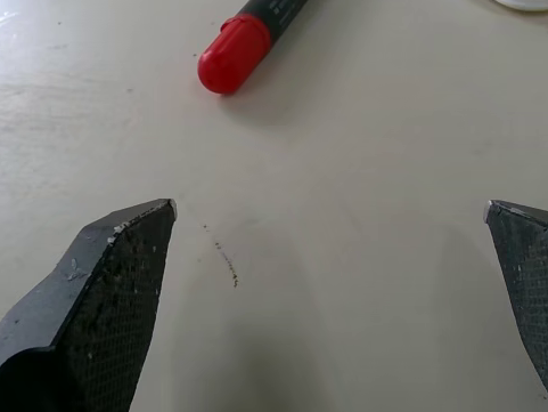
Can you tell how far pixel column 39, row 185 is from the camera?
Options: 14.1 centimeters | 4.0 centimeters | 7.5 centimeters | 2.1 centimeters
14.1 centimeters
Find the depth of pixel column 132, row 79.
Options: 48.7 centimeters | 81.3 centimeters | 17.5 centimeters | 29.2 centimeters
17.5 centimeters
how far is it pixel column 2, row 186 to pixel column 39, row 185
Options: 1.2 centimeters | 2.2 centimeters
1.2 centimeters
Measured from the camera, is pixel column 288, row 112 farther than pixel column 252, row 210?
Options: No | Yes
Yes
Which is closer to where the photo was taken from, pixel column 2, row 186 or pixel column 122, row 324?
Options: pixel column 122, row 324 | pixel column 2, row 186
pixel column 122, row 324
